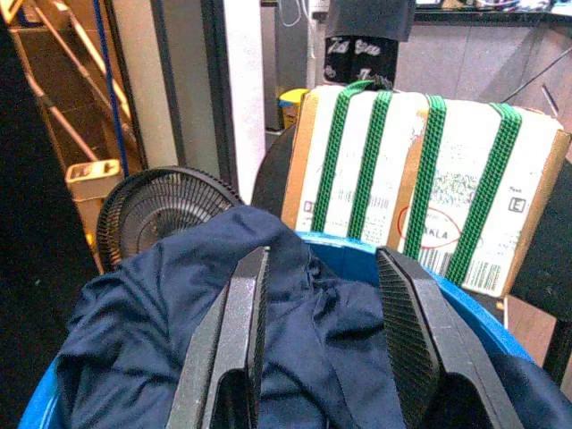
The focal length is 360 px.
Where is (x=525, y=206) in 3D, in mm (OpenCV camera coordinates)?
(202, -3, 304)

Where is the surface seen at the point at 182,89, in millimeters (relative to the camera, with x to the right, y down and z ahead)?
(-293, -342, 1025)

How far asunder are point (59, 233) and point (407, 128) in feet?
1.769

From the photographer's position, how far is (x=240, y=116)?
1205 millimetres

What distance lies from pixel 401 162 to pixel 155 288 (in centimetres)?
23.5

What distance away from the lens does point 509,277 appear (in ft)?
1.029

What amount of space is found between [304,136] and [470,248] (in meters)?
0.186

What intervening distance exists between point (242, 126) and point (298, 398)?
109.1cm

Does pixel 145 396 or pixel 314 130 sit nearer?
pixel 145 396

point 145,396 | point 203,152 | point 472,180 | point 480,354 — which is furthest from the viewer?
point 203,152

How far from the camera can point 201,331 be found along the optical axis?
0.076m

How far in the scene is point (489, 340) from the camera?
24.7cm

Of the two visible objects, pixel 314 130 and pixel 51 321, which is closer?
pixel 314 130

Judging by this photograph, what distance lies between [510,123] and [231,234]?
0.252 metres

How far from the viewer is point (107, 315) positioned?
0.248m

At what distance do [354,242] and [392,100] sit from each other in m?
0.136

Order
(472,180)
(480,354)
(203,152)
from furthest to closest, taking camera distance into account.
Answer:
(203,152)
(472,180)
(480,354)

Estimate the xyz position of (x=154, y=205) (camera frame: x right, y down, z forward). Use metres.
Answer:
(-0.231, -0.009, 0.633)

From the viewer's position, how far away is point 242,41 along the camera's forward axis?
1.169 m

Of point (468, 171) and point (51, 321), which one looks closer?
point (468, 171)

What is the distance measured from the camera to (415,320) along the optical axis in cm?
7.9

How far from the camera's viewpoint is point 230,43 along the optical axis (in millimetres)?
1115

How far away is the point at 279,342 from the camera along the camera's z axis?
9.40 inches
